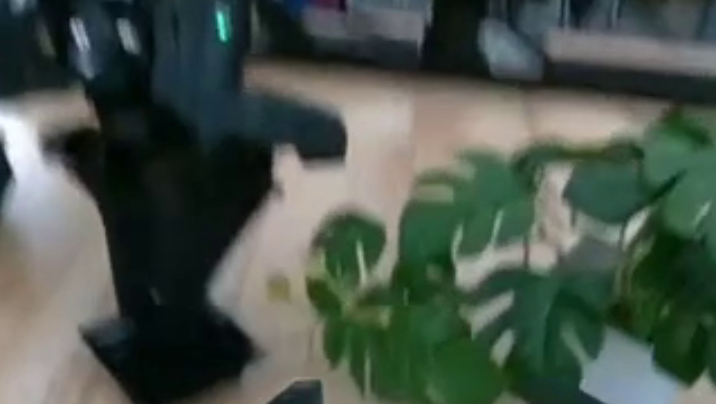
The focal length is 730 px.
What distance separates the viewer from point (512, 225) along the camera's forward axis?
10.79 inches

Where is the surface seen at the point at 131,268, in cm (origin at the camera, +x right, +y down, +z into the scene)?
(-9.7, 2.9, 30.9)

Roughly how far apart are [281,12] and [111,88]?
39.6 centimetres

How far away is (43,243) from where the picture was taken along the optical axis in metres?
0.401

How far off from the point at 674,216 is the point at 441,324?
8.5cm

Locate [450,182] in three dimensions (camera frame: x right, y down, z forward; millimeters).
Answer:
(36, -7, 287)

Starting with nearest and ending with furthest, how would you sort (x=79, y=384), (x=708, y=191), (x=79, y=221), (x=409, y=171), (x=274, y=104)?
(x=708, y=191) < (x=274, y=104) < (x=79, y=384) < (x=79, y=221) < (x=409, y=171)

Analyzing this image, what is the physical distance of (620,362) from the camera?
25.3 cm

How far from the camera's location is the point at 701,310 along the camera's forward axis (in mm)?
227

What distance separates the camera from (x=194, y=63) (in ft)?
0.880

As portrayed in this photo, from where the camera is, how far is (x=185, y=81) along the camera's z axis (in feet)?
0.879

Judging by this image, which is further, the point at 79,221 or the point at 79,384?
the point at 79,221

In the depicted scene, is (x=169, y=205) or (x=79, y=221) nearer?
(x=169, y=205)

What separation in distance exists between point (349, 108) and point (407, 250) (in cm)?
33.8

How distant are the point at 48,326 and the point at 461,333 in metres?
0.202

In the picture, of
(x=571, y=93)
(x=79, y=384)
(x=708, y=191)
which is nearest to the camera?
(x=708, y=191)

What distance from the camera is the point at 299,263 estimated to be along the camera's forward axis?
1.329 feet

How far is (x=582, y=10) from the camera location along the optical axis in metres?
2.197

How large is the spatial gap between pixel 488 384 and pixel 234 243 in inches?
5.21

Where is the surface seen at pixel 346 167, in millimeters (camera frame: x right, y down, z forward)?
(-8, -23, 517)

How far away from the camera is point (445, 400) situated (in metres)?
0.245

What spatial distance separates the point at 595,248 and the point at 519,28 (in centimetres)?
46.3

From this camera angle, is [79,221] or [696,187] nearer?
[696,187]
